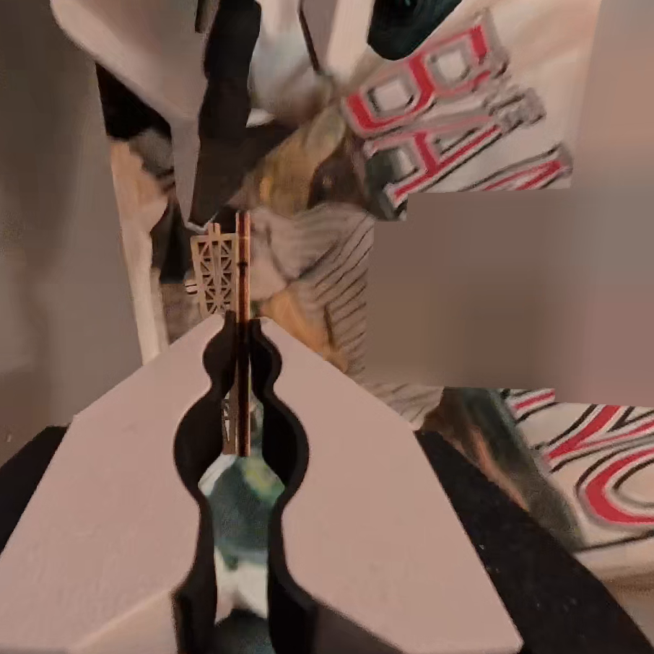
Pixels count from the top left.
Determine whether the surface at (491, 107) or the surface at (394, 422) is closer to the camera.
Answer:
the surface at (394, 422)
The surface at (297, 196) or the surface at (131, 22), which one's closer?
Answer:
the surface at (131, 22)
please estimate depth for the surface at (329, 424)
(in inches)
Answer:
3.9 inches
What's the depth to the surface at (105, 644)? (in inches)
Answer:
2.3 inches
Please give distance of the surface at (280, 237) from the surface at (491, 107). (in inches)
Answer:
6.3 inches
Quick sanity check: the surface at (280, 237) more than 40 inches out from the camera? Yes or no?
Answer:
no
